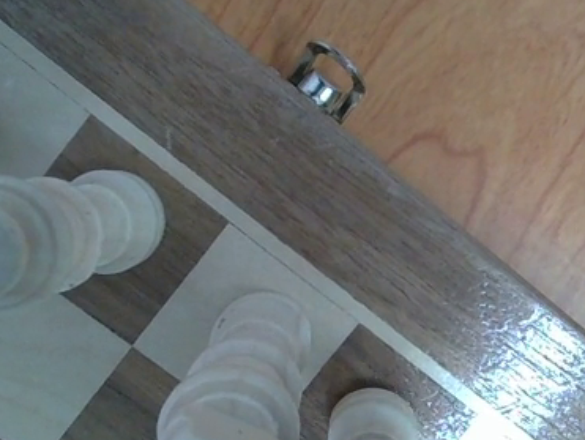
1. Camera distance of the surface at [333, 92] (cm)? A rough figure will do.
12
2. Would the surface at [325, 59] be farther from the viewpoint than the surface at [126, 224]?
Yes
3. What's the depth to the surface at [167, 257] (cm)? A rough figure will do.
12
